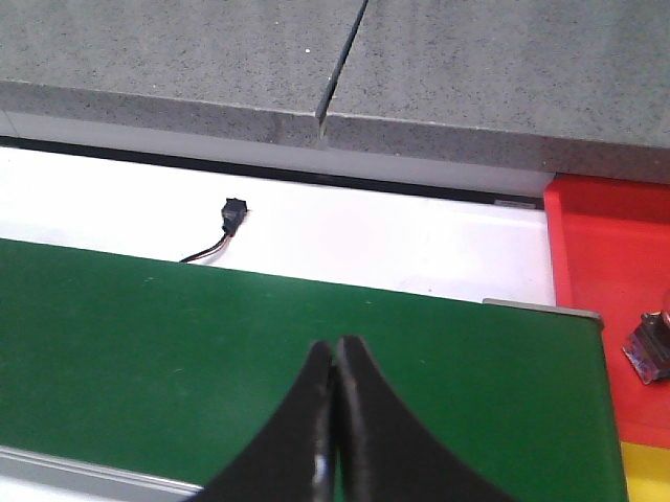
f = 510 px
**Tell which is farther away: the surface at 536,233 or the surface at 593,400.**
the surface at 536,233

**How far off is the surface at 285,296 from whoever took this picture? No need to be exact.**
36 cm

**Based on this photo, what's the distance between the surface at 285,296 and the surface at 536,233? No need to be exact.**
26 cm

